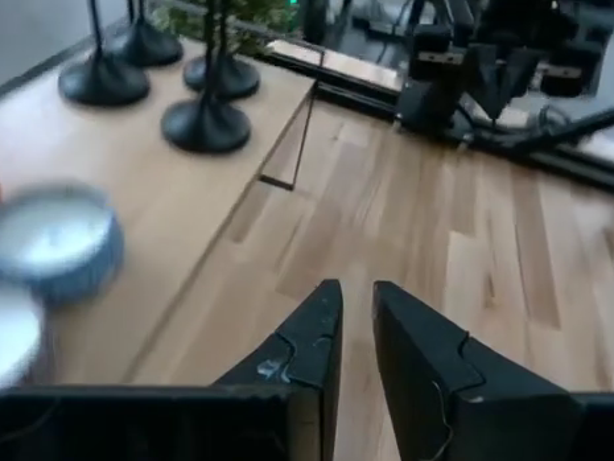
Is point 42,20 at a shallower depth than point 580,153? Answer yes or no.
No
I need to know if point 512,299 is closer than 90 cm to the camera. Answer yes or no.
Yes
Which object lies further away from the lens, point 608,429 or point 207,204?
point 207,204
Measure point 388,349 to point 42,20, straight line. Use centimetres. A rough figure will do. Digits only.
299
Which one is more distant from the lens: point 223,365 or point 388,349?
point 223,365
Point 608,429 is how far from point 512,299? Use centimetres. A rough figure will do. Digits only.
49
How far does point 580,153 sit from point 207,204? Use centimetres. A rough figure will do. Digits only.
66
